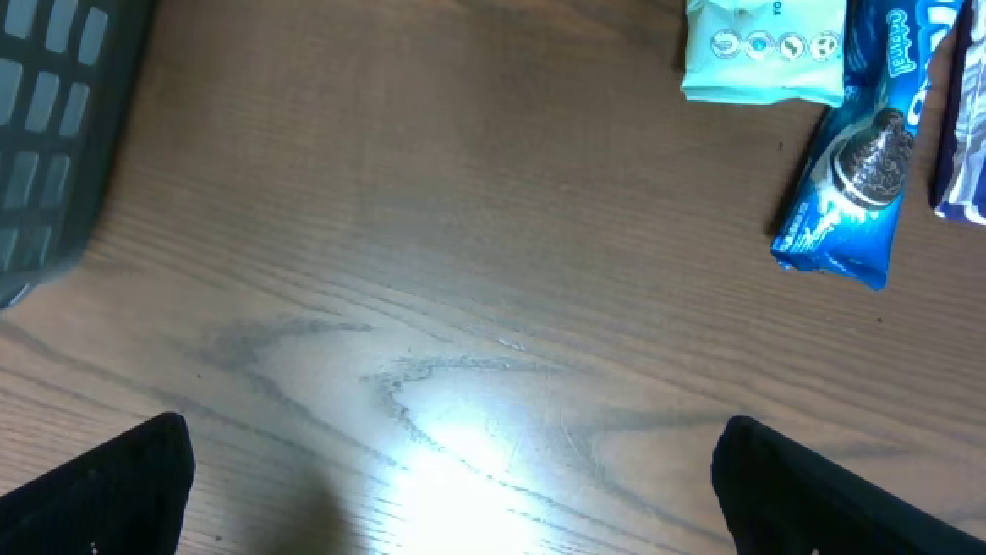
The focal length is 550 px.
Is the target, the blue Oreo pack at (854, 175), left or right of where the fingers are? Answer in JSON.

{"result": "right"}

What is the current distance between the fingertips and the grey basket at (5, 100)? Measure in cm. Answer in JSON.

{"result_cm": 23.7}

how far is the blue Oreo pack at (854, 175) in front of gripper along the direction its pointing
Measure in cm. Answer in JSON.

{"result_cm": 17.7}

